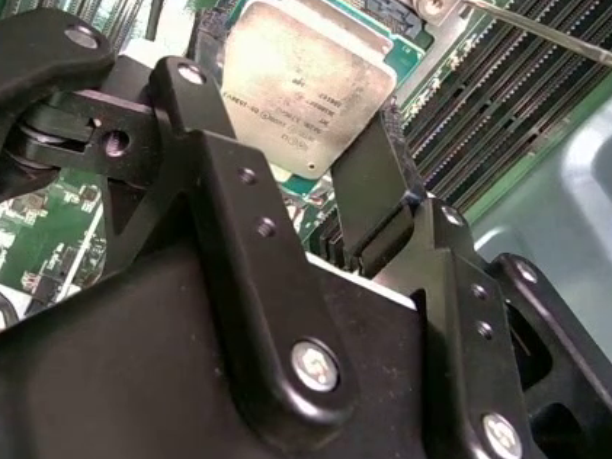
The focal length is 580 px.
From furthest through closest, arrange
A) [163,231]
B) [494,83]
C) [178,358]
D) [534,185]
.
[534,185] → [494,83] → [163,231] → [178,358]

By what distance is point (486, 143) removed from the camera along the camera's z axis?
0.186 metres

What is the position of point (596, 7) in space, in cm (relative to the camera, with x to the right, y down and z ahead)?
(8.0, -6.1, 16.1)

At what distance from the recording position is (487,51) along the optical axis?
0.545 ft

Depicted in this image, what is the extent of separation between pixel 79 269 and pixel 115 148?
0.415 ft

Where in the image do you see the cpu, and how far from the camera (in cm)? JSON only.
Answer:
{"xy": [306, 90], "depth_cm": 14.5}

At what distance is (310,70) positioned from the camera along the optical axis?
0.464ft

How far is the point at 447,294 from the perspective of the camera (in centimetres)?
10.0

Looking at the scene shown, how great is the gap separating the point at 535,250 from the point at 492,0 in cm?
7.7

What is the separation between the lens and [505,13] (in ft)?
0.459

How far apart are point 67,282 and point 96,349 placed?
177 mm

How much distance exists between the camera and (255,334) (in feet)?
0.222

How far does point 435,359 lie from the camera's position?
9.0 cm

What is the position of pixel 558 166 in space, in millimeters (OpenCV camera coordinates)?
(80, -20, 190)

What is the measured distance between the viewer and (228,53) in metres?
0.137

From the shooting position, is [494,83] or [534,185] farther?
[534,185]

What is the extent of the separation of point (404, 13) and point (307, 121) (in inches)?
1.58

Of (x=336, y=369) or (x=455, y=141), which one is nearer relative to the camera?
(x=336, y=369)
